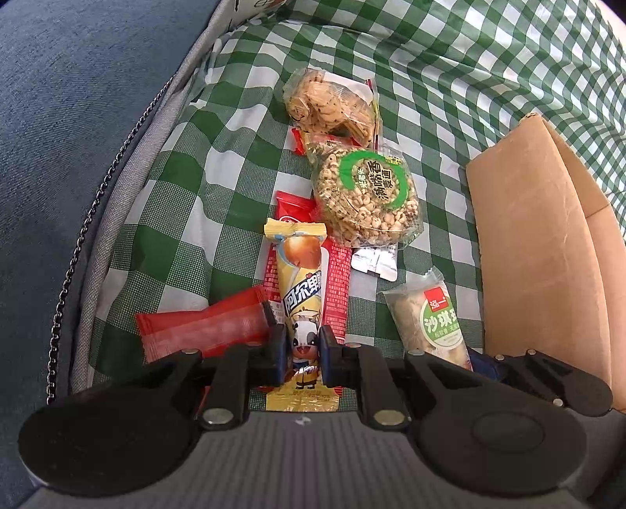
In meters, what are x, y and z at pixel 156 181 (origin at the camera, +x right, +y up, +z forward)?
(-0.092, 0.049, 0.158)

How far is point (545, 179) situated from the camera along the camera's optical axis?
0.20 metres

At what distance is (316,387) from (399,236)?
0.12 metres

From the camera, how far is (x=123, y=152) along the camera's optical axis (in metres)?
0.15

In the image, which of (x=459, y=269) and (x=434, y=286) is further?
(x=459, y=269)

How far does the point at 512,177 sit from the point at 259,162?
0.841 ft

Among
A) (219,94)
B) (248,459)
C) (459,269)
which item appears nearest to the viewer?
(248,459)

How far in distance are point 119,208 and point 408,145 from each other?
0.29m

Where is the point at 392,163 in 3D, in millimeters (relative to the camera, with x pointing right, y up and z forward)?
(69, 78, 215)

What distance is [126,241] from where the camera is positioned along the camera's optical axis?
0.14 metres

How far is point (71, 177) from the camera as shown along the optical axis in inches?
3.94

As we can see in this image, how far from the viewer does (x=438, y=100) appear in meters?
0.37

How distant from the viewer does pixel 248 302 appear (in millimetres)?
154

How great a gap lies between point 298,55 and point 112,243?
30.1 centimetres

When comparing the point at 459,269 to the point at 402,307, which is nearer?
the point at 402,307

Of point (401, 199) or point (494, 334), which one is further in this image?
point (494, 334)

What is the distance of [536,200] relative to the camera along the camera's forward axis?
207mm

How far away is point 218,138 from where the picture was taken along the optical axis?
0.688ft

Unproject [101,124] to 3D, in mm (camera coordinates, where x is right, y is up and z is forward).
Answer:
(-107, 72, 112)

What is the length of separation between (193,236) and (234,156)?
80mm

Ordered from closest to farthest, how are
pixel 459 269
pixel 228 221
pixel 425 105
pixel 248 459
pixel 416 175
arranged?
pixel 248 459
pixel 228 221
pixel 459 269
pixel 416 175
pixel 425 105

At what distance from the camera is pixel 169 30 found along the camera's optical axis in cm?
13.6

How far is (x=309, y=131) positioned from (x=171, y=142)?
0.388 feet
